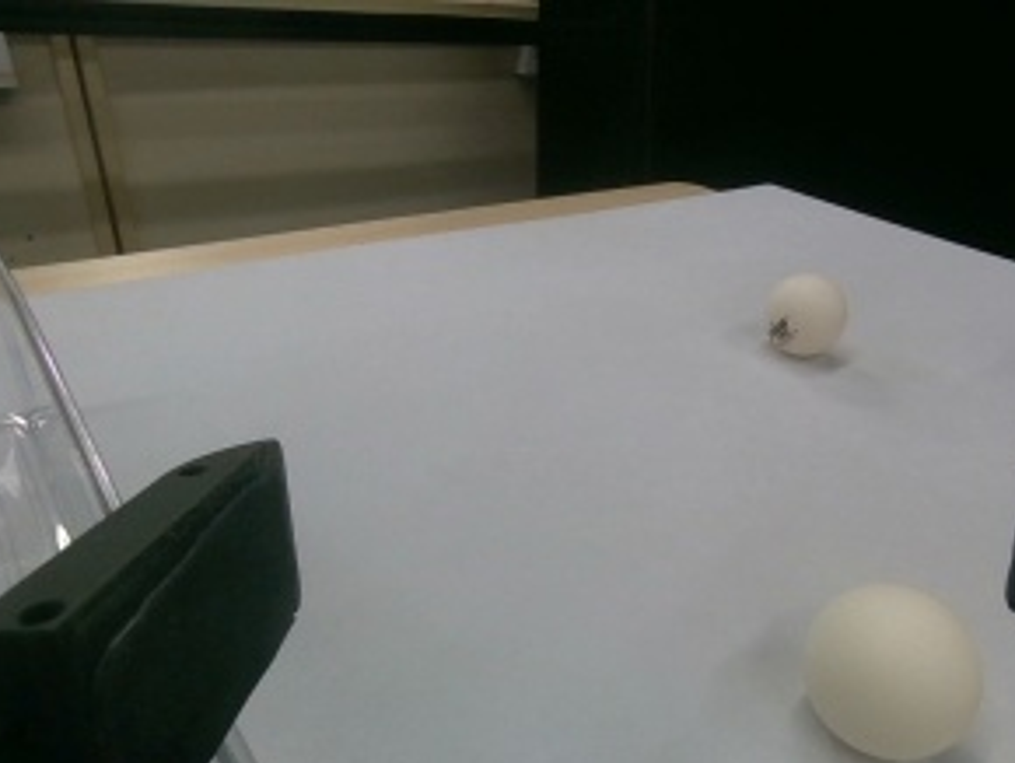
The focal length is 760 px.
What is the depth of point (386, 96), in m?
1.513
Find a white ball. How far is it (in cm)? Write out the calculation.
Position in the image: (890, 649)
Endpoints: (806, 672), (981, 672)
Size in the image = 981 - 806 = 175 px
True size: about 3.8 cm
Depth = focal length * true size / size in the image = 760 * 3.8 / 175 = 16.5 cm
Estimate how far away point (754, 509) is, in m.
0.265
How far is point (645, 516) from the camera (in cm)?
25.5
